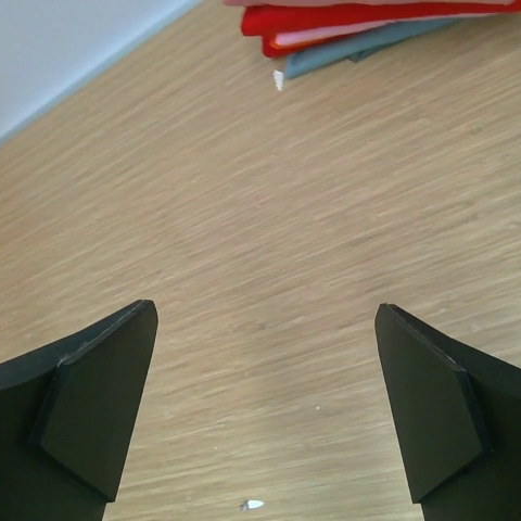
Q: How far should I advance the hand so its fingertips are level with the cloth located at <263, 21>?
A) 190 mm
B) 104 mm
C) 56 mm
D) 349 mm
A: D
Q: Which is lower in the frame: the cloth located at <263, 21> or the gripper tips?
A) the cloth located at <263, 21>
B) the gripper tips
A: B
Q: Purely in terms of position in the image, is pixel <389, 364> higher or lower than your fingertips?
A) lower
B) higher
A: A
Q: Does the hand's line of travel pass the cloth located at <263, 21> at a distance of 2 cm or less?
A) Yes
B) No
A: B
